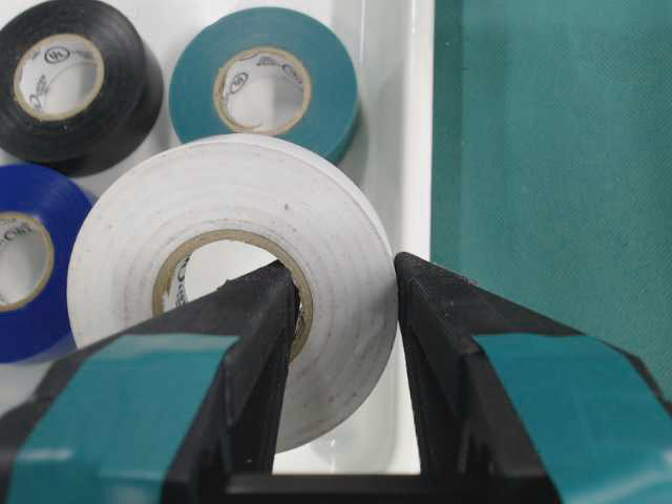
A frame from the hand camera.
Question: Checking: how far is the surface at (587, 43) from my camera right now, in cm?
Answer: 26.8 centimetres

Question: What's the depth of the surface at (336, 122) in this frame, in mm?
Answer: 246 millimetres

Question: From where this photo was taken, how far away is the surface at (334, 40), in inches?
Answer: 10.0 inches

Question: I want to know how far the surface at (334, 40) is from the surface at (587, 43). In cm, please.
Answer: 10.3 centimetres

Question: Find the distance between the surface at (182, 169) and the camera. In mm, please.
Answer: 134 millimetres

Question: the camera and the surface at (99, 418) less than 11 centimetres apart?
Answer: yep

